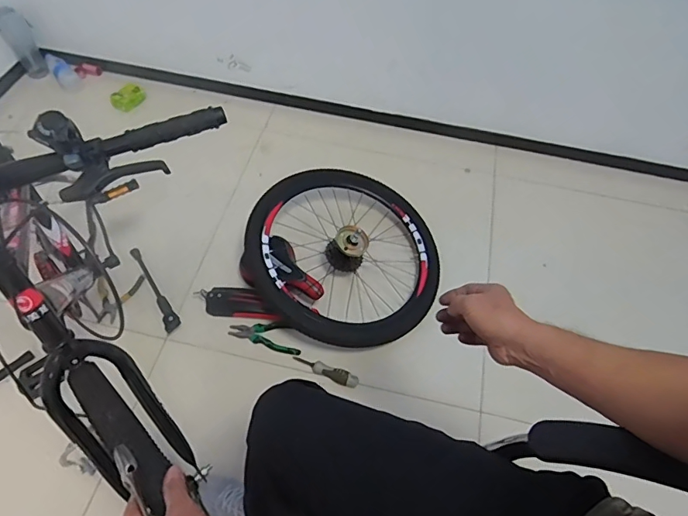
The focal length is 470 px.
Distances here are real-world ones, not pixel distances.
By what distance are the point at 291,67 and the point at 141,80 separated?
1.822 feet

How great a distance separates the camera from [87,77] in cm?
169.5

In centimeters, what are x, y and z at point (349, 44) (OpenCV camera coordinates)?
(1.7, -72.3, 159.5)

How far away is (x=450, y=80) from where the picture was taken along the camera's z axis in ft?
6.807

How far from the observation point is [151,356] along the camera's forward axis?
3.787ft

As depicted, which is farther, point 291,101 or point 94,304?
point 291,101

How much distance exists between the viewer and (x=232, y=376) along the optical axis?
1.166 m

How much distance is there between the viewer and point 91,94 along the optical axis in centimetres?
163.5

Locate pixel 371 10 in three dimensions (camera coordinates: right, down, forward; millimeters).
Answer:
(90, -808, 1538)

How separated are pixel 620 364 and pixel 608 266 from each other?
4.265 feet

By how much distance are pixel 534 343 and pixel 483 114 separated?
75.06 inches

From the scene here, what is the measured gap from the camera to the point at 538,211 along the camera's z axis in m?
1.644

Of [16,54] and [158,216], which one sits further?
[16,54]

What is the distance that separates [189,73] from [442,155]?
0.960 meters

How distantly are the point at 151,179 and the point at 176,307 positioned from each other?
482mm

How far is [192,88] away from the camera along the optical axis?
5.659 ft

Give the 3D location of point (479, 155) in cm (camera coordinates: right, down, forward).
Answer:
(47.3, -35.7, 163.7)

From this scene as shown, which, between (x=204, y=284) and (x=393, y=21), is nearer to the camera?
(x=204, y=284)

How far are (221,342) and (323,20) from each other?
42.67 inches

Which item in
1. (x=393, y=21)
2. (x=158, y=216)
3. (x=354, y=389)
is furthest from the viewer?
(x=393, y=21)

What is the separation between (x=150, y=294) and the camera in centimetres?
125.1

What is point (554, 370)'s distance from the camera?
1.690ft

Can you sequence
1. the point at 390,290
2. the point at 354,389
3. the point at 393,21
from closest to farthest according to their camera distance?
the point at 354,389
the point at 390,290
the point at 393,21
